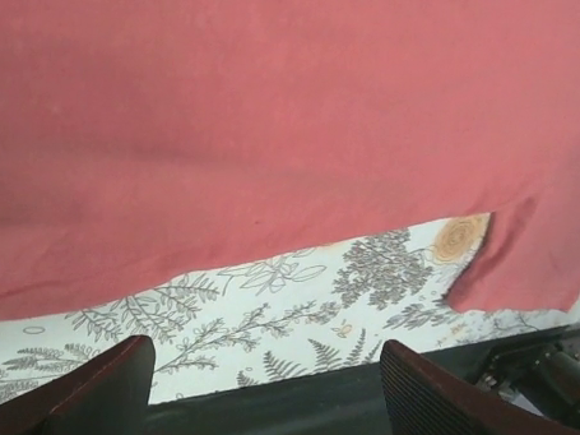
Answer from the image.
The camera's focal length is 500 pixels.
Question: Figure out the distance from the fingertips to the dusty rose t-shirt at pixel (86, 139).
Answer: ~8.8 cm

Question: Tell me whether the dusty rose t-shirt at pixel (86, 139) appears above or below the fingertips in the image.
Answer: above

